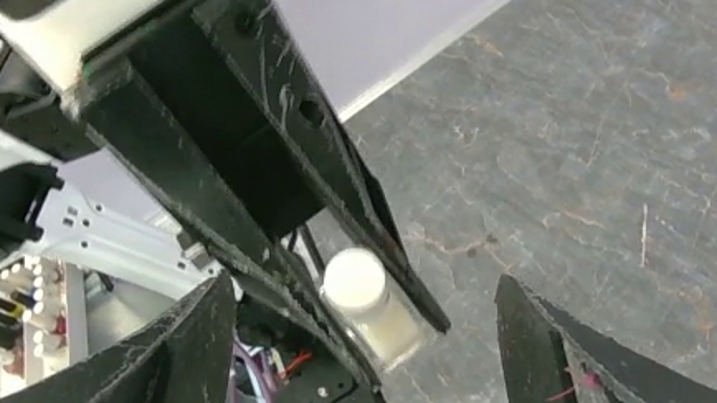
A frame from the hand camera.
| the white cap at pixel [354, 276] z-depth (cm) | 16.7 |
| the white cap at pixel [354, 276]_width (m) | 0.017 |
